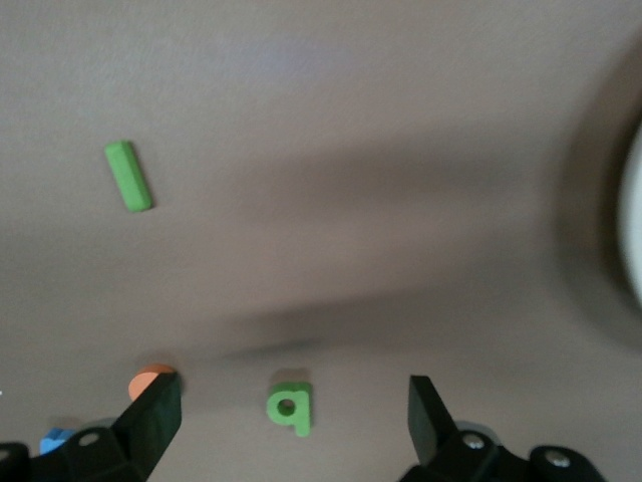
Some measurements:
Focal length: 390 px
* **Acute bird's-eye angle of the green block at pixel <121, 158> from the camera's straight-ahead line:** 11 degrees
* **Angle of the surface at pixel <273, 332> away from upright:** 90 degrees
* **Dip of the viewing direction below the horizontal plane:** 74 degrees
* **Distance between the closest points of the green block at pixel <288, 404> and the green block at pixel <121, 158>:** 4.5 inches
